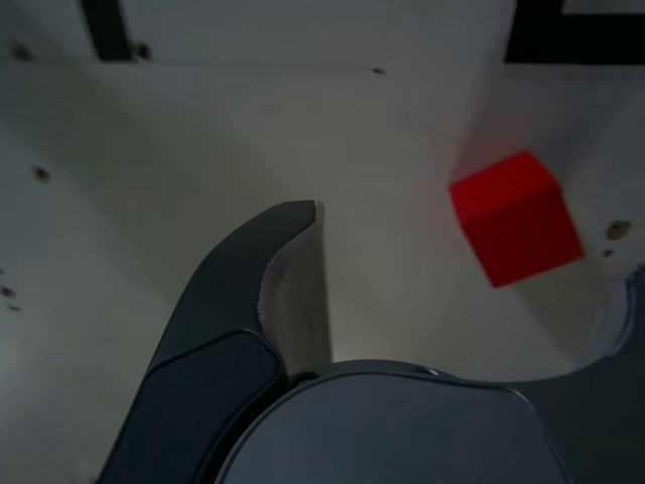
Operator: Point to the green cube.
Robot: not visible
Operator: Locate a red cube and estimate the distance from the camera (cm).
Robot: (516, 216), 16.4 cm
